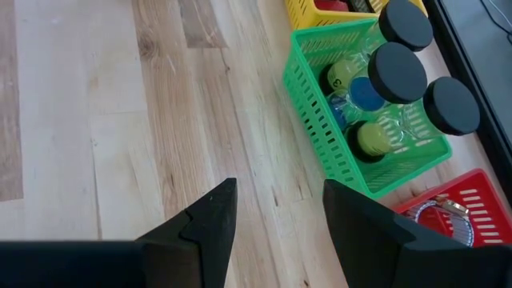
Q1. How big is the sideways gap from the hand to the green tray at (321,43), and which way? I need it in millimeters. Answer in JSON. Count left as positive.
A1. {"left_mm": -51}

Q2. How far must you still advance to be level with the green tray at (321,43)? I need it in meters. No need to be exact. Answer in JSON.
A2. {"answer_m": 0.17}

